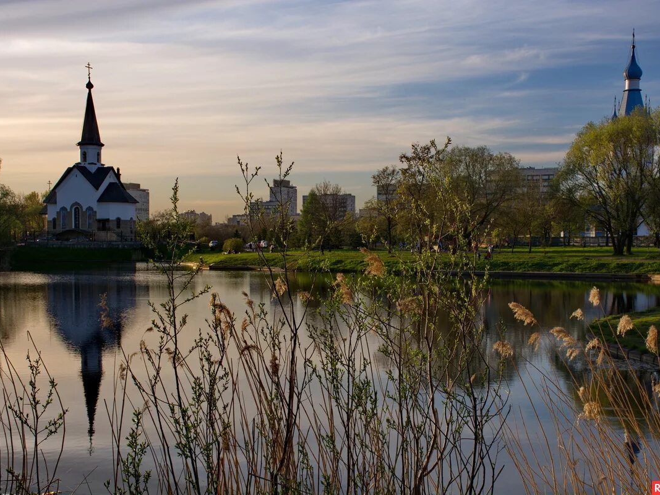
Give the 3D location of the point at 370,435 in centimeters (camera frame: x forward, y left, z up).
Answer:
(522, -31, -145)

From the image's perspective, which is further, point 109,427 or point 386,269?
point 109,427

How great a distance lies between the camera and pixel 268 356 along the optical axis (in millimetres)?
11281

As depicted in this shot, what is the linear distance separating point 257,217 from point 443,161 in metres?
1.70

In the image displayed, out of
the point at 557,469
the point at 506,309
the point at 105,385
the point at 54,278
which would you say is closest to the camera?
the point at 557,469

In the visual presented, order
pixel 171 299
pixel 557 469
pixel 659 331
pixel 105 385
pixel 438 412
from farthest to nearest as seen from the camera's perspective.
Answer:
pixel 659 331, pixel 105 385, pixel 438 412, pixel 557 469, pixel 171 299

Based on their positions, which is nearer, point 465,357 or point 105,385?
point 465,357

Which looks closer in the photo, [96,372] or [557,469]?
[557,469]

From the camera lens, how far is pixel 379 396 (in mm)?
10857

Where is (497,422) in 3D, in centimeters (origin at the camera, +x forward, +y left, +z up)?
(993, -244, -256)

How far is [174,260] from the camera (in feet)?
16.5

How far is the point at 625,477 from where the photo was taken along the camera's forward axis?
5.09m

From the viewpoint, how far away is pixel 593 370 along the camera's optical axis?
5746 millimetres

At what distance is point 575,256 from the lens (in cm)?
4798

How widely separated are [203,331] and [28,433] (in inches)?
298

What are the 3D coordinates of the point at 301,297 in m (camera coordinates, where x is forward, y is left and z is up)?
(5.75, 0.24, -0.43)

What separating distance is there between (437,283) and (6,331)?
17999mm

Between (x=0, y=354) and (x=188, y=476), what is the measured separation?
13899 millimetres

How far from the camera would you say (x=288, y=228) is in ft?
15.4

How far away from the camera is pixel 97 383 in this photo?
13.7 m

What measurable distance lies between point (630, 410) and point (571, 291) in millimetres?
28621

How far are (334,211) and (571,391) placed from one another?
53.7 meters

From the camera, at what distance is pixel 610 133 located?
4546cm
